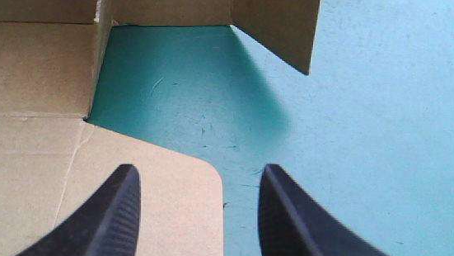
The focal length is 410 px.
Query: For alignment with the flat lid at pixel (11, 180), is a left correction of the hand required?
Result: yes
Query: How far does the camera sit from the flat lid at pixel (11, 180) (centimeters)? A rough figure will do.
Result: 26 centimeters
